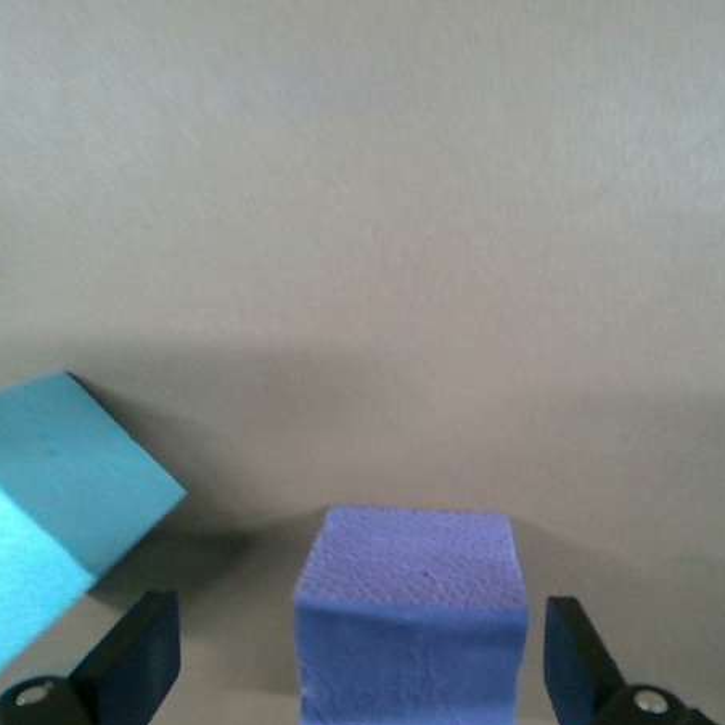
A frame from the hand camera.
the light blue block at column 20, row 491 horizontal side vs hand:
left
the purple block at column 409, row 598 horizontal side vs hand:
right
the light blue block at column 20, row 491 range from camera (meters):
0.151
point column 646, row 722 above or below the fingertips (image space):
below
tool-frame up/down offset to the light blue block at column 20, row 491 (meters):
up 0.039
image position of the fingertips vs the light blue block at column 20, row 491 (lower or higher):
lower
